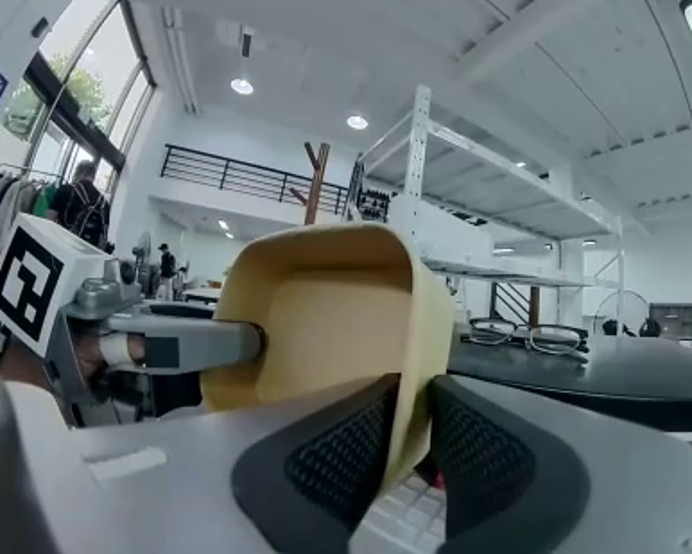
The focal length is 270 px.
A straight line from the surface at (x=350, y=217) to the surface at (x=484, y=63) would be 1.30m long.
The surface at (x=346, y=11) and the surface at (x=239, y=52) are 4.13m apart.
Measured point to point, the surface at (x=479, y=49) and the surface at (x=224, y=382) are 2.03m apart.
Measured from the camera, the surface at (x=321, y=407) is 0.09m away.
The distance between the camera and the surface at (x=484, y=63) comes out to 1.21m.
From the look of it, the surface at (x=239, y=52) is 3.98m from the camera.
